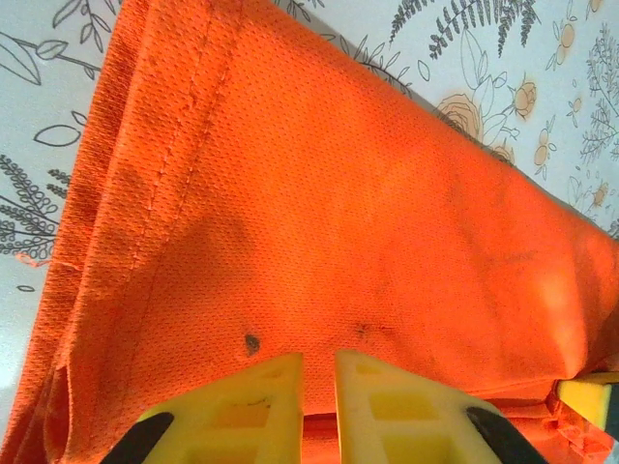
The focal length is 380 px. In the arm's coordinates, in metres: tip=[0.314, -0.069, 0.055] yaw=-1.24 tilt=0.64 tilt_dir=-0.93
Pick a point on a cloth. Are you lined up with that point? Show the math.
Cloth: at (230, 241)
Spot straight below the gripper: (257, 317)
Error right in the image ≈ -0.008 m
Error up in the image ≈ 0.027 m
Image right, in the arm's axes = (cos(yaw), sin(yaw)) = (cos(-1.24), sin(-1.24)) = (0.325, -0.946)
Image up, in the arm's axes = (-sin(yaw), cos(yaw)) = (0.946, 0.325)
Move = error right × image right + error up × image up = -0.008 × (0.325, -0.946) + 0.027 × (0.946, 0.325) = (0.023, 0.016) m
Target = tip + move = (0.314, -0.069) + (0.023, 0.016) = (0.337, -0.053) m
Length of the move = √(0.023² + 0.016²) = 0.028 m
Lined up (within 0.02 m)? 0.028 ≥ 0.02, so no
